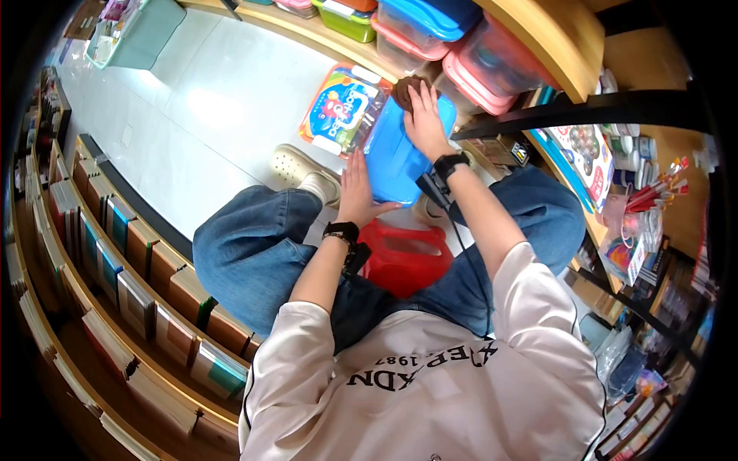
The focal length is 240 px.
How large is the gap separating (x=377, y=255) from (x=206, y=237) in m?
0.379

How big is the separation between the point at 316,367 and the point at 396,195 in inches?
13.36

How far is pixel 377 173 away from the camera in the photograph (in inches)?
17.72

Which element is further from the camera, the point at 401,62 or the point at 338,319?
the point at 401,62

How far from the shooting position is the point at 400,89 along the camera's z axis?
40.4cm

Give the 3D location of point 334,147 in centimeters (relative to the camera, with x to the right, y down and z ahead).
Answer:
(-7.5, -19.7, 56.7)

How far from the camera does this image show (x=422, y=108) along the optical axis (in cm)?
37.8

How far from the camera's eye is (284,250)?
13.28 inches

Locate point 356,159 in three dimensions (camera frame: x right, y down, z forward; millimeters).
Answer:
(-15, -128, 440)

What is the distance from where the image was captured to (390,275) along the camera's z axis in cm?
51.2

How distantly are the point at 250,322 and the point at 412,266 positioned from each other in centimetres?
35.7

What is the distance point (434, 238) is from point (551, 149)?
1.389ft

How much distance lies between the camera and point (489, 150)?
53.7 centimetres

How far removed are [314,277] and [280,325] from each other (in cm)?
8.9

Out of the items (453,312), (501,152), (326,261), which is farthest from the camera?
(501,152)

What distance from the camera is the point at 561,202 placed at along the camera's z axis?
28.6cm

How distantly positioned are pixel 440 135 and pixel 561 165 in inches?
11.20

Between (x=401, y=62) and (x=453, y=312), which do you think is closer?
(x=453, y=312)

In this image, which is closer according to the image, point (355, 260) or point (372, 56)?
point (355, 260)

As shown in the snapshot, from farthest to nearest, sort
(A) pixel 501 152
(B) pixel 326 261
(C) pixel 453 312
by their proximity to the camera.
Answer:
(A) pixel 501 152 → (C) pixel 453 312 → (B) pixel 326 261

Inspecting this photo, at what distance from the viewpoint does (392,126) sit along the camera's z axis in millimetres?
434

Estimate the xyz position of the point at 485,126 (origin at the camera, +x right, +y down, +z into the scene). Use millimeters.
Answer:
(308, -253, 506)

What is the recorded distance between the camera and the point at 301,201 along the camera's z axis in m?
0.476
